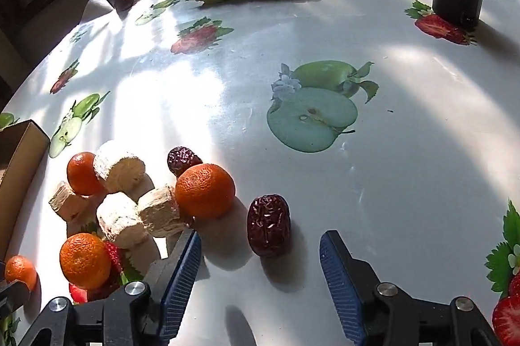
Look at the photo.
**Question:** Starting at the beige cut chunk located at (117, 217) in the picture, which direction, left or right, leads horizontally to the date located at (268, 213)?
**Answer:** right

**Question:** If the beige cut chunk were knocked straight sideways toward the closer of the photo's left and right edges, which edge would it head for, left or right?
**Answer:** left

